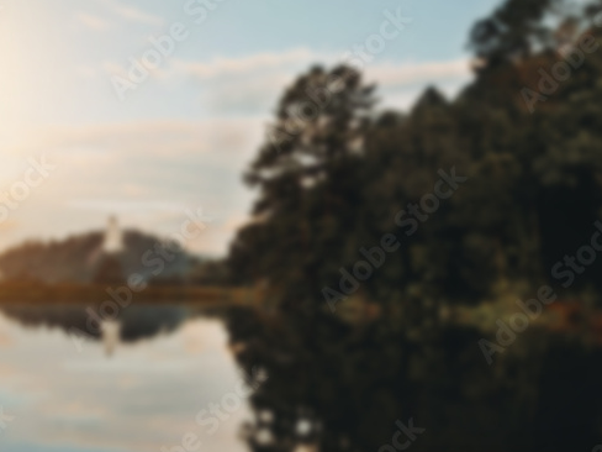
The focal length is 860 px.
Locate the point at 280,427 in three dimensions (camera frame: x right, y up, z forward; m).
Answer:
(-0.44, -4.31, 18.22)

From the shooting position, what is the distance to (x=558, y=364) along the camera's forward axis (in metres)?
28.8

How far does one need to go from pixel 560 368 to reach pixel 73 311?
107ft

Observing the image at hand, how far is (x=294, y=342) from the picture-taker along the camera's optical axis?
34915 mm

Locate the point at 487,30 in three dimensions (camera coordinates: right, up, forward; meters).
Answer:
(9.45, 9.89, 45.13)

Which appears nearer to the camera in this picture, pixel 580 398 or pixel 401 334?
pixel 580 398

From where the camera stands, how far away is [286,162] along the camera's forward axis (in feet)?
136

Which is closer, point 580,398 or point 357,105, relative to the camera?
point 580,398

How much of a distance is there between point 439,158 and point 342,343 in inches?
342

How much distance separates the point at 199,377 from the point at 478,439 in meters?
11.7

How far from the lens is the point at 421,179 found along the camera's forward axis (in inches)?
1398

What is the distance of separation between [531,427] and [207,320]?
39.3 metres

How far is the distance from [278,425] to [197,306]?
34.1 meters

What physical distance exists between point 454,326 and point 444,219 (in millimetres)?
4704

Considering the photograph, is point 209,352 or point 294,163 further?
point 294,163

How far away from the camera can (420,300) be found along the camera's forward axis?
37.6 meters

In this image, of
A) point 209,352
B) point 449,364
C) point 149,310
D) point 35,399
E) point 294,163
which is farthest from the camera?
point 149,310

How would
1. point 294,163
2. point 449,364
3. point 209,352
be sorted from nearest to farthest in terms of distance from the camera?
point 449,364 → point 209,352 → point 294,163

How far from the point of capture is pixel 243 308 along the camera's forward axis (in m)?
47.1

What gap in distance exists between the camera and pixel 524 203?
121 ft

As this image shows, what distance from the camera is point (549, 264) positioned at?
121 ft

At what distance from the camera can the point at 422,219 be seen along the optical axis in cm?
3628

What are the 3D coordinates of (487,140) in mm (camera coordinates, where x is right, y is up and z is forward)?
(7992, 3644, 37859)
